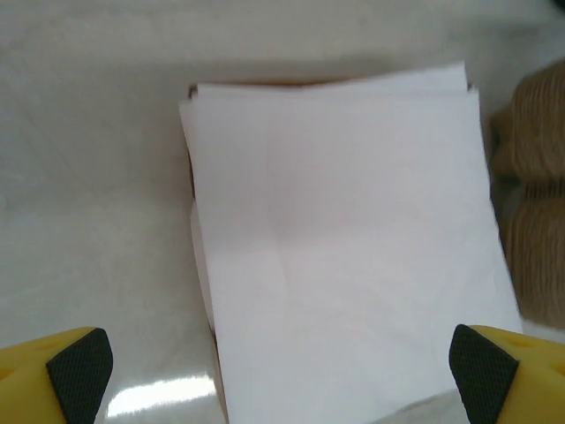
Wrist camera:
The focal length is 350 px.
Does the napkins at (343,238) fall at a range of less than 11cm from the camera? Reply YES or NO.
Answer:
NO
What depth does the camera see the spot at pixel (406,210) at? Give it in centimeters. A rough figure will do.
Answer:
22cm
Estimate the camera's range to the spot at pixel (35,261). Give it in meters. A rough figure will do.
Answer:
0.21m
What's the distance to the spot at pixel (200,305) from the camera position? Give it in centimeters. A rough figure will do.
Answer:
24cm
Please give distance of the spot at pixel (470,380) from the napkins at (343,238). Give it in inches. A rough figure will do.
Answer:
5in
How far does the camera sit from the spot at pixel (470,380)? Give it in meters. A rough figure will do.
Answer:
0.08m
